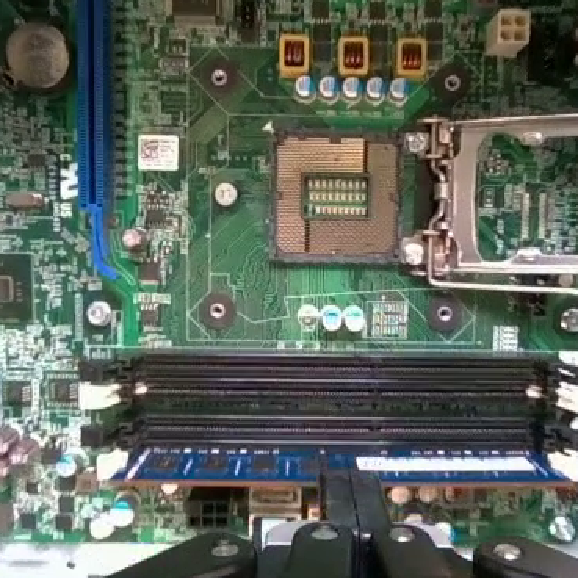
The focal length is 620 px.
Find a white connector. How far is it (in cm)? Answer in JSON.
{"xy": [508, 33], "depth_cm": 18.8}
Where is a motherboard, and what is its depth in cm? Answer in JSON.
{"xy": [149, 196], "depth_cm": 20.1}
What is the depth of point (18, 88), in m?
0.197
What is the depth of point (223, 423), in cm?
20.2
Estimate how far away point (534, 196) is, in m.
0.203
